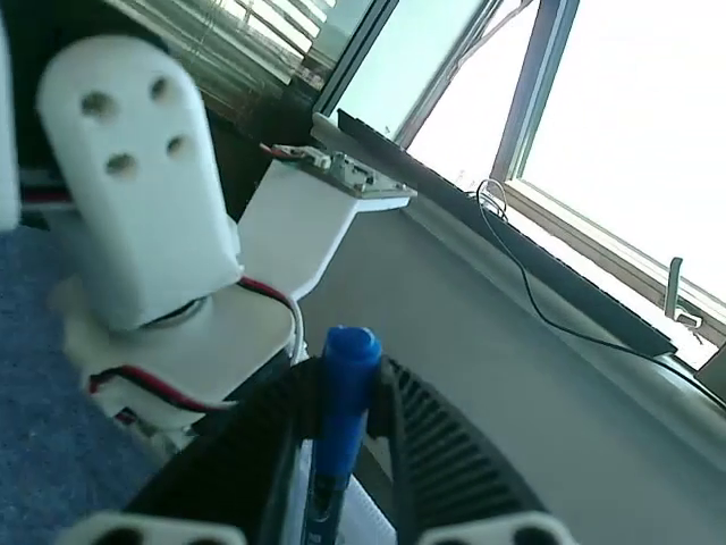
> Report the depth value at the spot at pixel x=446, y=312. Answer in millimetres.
528
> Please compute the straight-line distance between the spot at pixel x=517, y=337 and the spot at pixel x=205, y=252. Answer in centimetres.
40.5
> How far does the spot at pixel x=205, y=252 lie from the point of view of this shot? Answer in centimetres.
11.7
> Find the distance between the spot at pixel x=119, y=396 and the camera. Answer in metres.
0.129
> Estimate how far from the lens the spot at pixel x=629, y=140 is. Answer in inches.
30.8
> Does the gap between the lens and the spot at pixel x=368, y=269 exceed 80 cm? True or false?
False.
